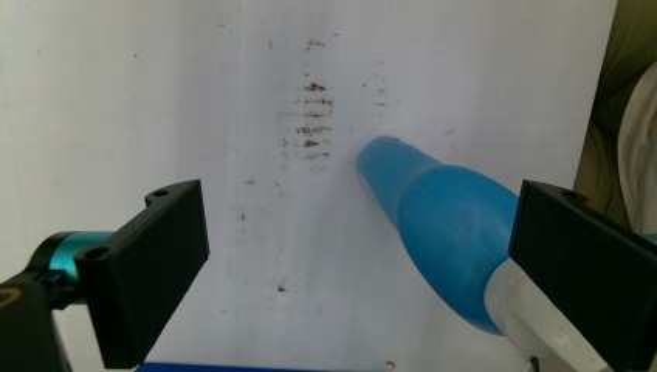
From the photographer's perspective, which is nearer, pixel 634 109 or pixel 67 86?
pixel 67 86

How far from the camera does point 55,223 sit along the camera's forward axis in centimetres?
28.3

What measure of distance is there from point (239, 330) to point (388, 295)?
0.472 feet

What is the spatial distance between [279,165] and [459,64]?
0.169 metres

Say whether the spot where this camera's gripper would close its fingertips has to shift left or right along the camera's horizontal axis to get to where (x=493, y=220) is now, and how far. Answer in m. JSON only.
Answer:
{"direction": "right", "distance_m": 0.053}

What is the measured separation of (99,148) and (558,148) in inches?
15.29

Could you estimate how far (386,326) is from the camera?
0.323 m

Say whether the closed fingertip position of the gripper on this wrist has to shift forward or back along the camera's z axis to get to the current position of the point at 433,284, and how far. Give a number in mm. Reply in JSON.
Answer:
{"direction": "forward", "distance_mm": 26}

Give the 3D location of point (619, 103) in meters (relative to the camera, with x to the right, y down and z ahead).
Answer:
(0.362, -0.104, 0.416)

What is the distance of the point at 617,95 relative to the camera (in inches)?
16.51

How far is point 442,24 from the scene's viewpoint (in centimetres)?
26.5

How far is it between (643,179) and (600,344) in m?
0.446

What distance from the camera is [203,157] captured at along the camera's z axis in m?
0.278

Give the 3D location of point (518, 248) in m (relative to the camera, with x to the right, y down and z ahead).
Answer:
(0.053, 0.018, 0.094)

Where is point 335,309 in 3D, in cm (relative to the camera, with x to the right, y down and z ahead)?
(0.6, 11.6, 31.6)

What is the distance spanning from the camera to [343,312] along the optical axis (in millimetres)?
317

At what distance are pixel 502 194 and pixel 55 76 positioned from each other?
0.320 metres

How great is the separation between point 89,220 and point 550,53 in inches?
16.20

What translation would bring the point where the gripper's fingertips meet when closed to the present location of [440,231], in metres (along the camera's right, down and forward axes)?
(0.034, 0.010, 0.019)

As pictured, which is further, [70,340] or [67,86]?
[70,340]

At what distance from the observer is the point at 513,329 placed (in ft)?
0.311

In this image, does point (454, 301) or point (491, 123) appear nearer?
point (454, 301)

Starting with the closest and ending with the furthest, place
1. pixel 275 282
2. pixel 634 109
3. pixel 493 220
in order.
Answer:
pixel 493 220
pixel 275 282
pixel 634 109

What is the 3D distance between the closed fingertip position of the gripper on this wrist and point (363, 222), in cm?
18.7

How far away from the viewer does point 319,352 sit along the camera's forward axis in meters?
0.325

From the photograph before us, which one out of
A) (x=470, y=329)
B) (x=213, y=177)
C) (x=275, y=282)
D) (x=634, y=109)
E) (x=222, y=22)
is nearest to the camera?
(x=222, y=22)

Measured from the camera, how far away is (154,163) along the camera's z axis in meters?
0.277
